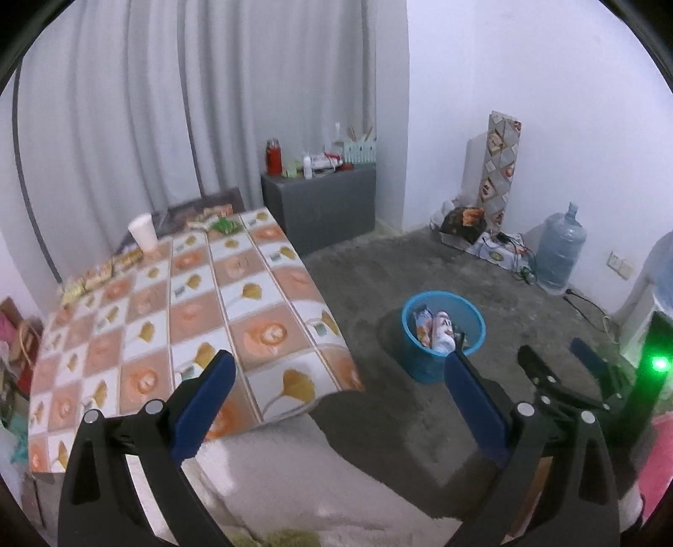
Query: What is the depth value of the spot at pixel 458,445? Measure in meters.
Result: 0.579 m.
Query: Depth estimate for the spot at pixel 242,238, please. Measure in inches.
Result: 22.0 in.
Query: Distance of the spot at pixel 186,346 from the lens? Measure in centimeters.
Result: 31.8 cm.
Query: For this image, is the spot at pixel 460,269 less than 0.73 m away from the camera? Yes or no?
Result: No.
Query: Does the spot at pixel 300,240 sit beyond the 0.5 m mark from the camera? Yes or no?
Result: Yes.
